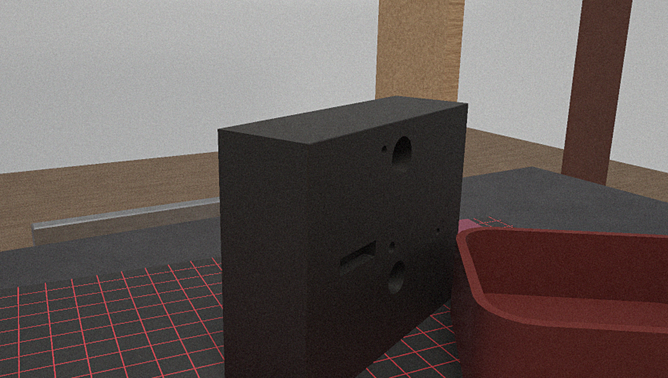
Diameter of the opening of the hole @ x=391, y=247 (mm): 9mm
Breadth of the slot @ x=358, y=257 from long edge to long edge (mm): 11mm
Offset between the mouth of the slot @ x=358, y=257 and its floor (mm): 9mm
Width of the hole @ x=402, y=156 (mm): 27mm
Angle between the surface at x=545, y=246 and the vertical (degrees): 0°
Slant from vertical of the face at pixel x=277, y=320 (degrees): 0°
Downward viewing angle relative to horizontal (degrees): 16°
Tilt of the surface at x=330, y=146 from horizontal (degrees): 90°
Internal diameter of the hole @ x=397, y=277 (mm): 24mm
